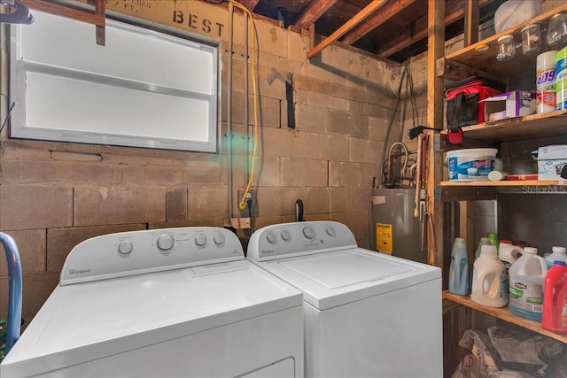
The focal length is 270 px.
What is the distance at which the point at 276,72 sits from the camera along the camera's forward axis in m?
1.72

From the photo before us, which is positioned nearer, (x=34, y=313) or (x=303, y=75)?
(x=34, y=313)

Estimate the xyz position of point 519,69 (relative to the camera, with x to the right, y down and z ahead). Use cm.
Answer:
(128, -65, 144)

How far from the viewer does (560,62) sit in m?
1.03

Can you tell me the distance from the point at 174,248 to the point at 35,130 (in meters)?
0.81

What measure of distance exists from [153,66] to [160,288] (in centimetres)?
117

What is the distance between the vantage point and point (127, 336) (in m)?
0.62

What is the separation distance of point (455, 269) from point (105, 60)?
6.94 ft

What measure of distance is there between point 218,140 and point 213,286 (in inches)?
34.6

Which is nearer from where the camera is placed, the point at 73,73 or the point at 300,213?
the point at 73,73

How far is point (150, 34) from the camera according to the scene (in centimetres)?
142

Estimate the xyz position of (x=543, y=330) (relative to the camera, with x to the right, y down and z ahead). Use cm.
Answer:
(104, 57, 106)

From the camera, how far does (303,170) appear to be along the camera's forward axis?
5.92 feet

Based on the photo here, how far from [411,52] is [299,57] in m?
1.03

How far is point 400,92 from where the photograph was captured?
7.27 ft

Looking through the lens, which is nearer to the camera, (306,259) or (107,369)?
(107,369)

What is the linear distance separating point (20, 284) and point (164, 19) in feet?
4.48

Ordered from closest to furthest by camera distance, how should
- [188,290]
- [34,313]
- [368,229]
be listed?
[188,290] < [34,313] < [368,229]

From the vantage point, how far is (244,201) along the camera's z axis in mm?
1578

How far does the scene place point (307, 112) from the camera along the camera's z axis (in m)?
1.83

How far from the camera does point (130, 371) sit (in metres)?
0.62

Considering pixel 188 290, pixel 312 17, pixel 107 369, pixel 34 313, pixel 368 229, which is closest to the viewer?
pixel 107 369

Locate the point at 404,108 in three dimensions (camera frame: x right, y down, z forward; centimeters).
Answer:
(101, -67, 222)
